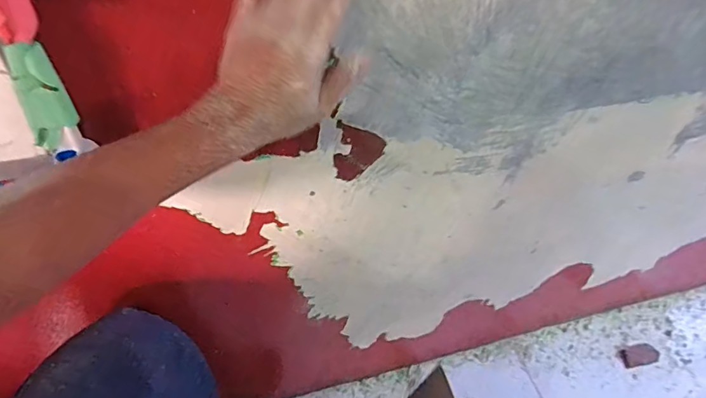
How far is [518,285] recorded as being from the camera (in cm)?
89.5

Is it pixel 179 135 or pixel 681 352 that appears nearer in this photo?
pixel 179 135

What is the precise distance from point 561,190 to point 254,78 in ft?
1.71

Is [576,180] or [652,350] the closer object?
[576,180]

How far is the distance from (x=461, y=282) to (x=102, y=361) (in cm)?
54.7

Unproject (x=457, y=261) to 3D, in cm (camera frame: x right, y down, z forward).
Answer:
(16.8, 10.0, 76.2)

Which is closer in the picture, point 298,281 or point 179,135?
point 179,135

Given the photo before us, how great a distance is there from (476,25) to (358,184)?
0.705 feet

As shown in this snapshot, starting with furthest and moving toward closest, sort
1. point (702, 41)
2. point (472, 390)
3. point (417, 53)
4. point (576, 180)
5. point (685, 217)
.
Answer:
1. point (472, 390)
2. point (685, 217)
3. point (576, 180)
4. point (702, 41)
5. point (417, 53)

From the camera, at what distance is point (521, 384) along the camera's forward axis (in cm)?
104.4

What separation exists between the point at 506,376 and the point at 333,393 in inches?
15.15

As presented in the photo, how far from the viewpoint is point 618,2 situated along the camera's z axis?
18.27 inches

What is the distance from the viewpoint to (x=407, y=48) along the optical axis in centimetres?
43.6

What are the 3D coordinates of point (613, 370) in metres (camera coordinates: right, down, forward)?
(0.592, 0.389, 1.078)

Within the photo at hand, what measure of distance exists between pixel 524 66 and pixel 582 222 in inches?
15.72

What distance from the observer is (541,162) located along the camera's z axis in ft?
2.05

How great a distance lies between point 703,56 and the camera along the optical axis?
558 mm

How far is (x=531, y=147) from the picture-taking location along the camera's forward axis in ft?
1.97

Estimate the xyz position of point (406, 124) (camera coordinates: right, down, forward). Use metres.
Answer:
(0.058, -0.079, 0.510)

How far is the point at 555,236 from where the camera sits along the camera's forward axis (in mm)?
803

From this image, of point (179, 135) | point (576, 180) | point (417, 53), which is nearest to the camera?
point (179, 135)

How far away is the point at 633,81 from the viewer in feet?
1.85

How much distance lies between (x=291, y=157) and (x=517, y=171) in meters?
0.31
